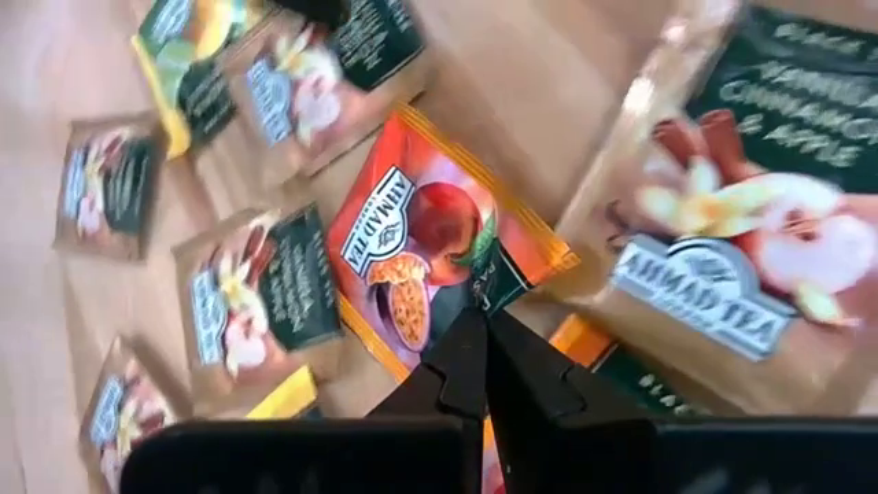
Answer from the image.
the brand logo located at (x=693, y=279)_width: 19 millimetres.
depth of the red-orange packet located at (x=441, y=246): 120 millimetres.
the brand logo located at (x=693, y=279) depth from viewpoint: 94 millimetres.
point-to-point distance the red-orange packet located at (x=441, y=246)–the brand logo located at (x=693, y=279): 60 millimetres.
